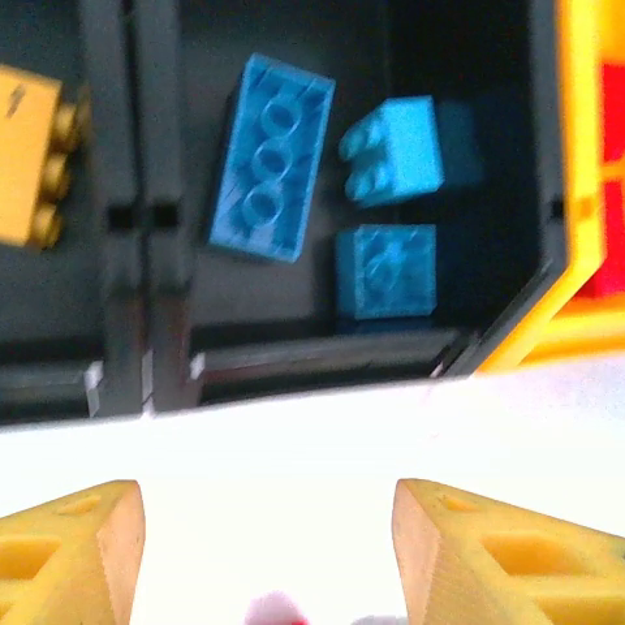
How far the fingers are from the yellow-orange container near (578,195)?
about 12.6 centimetres

